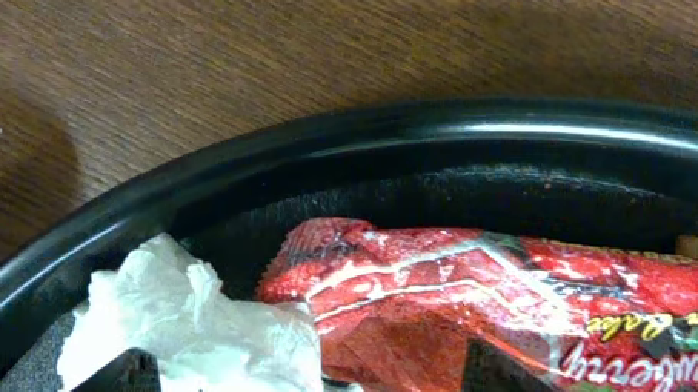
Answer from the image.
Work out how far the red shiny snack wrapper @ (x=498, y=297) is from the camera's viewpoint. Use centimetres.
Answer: 11.2 cm
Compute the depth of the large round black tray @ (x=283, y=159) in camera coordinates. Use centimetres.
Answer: 10.5 cm
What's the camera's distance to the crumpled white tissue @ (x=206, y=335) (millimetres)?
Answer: 103 mm
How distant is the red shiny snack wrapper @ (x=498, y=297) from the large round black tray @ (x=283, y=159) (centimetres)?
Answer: 5.6 cm
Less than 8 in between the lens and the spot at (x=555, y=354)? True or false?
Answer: true
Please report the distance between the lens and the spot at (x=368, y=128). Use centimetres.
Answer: 10.3 cm
